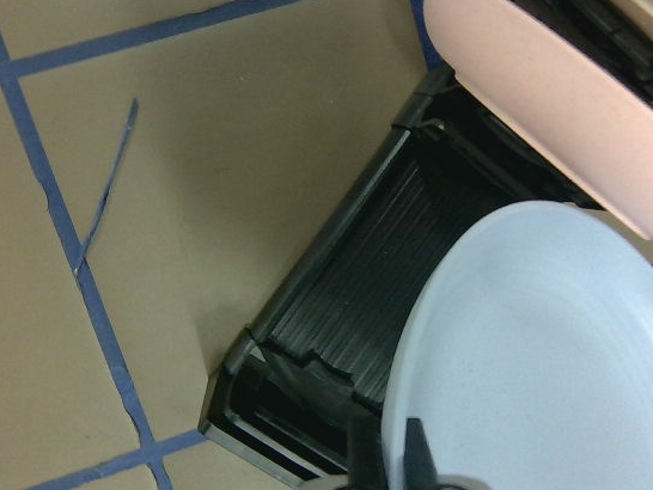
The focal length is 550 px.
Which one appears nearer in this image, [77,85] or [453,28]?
[453,28]

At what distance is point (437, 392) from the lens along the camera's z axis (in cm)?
17.9

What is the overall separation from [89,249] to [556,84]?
0.914ft

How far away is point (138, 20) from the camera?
337 mm

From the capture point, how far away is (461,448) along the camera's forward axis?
0.589 ft

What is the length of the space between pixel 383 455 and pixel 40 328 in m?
0.284

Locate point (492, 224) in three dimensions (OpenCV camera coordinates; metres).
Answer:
(0.054, -0.007, 0.178)

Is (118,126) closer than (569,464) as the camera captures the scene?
No

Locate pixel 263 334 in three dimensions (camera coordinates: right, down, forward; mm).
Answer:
(-38, 54, 336)

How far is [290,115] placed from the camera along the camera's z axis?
0.355m

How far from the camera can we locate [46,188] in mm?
337

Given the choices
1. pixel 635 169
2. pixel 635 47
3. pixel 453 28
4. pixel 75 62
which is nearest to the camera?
pixel 635 169

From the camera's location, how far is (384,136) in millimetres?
364

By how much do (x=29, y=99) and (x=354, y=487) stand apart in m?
0.313

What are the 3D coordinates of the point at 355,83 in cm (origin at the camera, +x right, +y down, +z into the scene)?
(1.9, -10.5, 35.9)

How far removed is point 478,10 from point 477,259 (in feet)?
0.303

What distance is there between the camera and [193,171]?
1.140ft

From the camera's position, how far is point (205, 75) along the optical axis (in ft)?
1.131

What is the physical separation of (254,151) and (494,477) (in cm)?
24.1

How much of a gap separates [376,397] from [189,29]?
25.8 centimetres

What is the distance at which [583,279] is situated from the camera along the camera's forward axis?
0.206 meters

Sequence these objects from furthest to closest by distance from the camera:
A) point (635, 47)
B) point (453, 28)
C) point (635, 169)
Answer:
point (635, 47) > point (453, 28) > point (635, 169)

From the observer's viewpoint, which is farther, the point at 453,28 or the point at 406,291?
the point at 406,291
